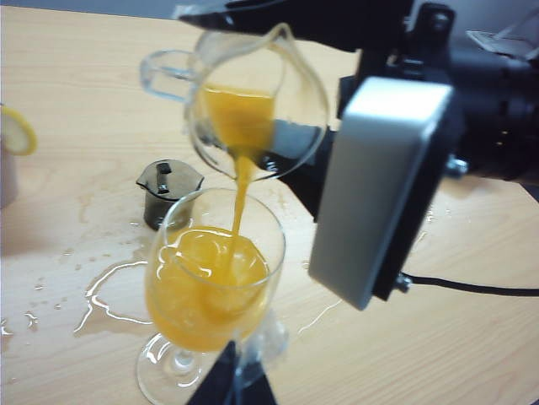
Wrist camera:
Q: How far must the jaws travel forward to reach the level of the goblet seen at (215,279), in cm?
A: Approx. 11.0 cm.
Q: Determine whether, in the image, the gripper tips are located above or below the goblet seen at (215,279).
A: Below.
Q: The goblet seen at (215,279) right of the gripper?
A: No
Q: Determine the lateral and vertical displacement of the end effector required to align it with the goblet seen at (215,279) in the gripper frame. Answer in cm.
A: Left 2.8 cm / down 6.9 cm.
